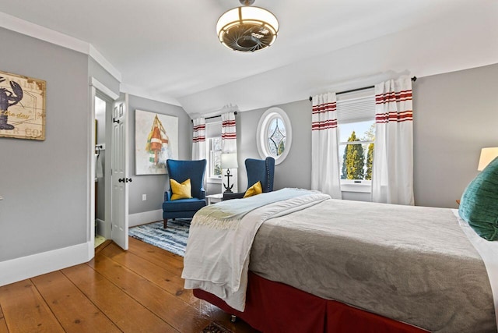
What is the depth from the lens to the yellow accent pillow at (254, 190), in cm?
362.9
